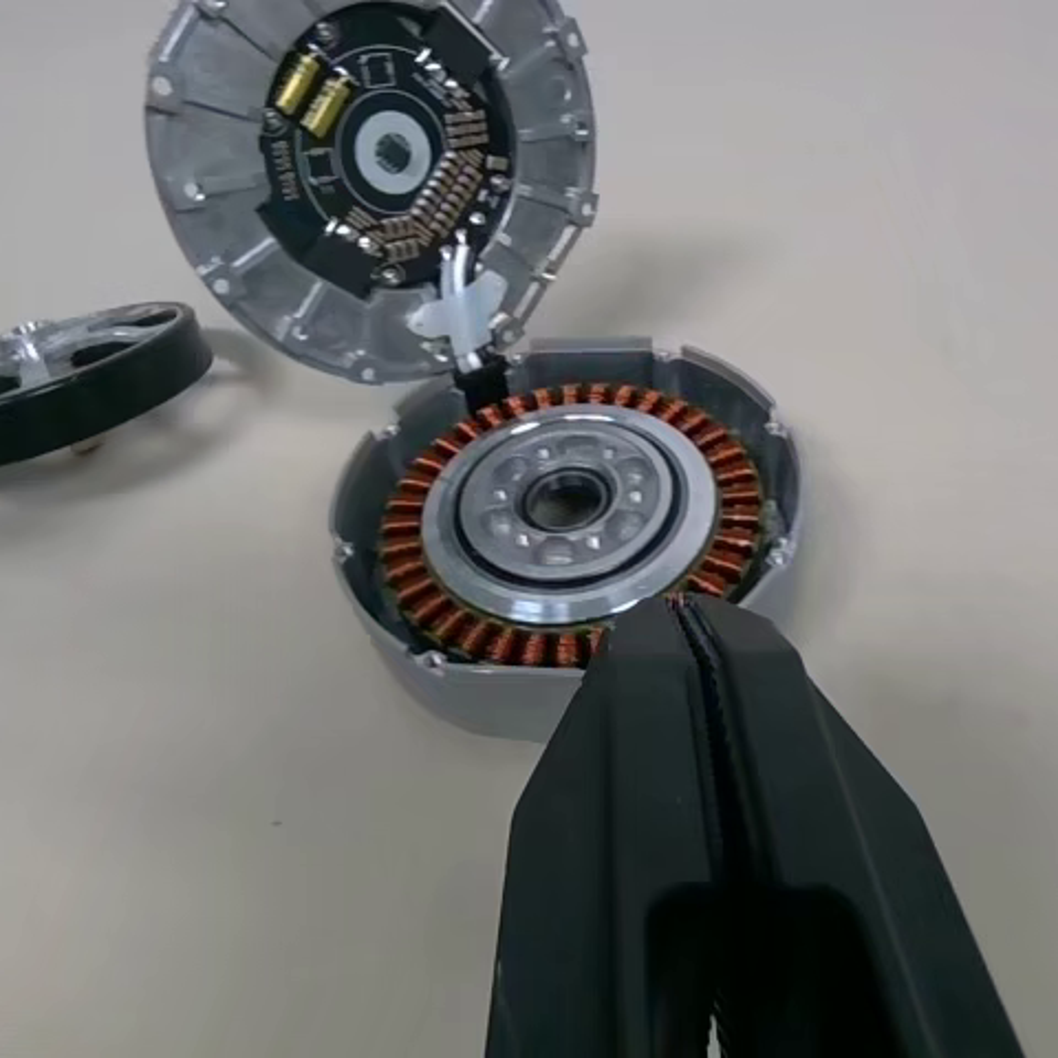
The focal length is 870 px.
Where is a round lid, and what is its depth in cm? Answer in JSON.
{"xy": [373, 170], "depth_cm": 17.9}
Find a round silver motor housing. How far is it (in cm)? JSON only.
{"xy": [490, 699], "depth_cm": 15.6}
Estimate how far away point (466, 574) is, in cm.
16.7
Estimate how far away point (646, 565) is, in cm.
16.2
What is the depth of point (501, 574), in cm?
16.6
